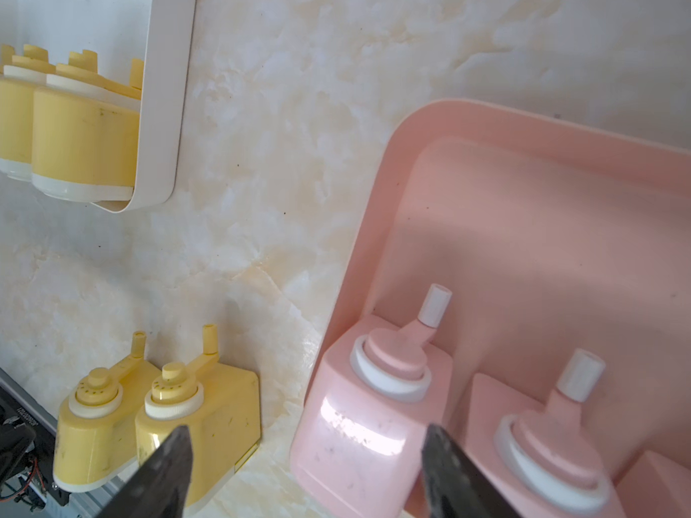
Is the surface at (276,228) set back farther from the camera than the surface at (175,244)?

No.

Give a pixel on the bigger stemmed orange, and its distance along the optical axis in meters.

Not visible.

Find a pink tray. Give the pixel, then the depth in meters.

(566,204), 0.173 m

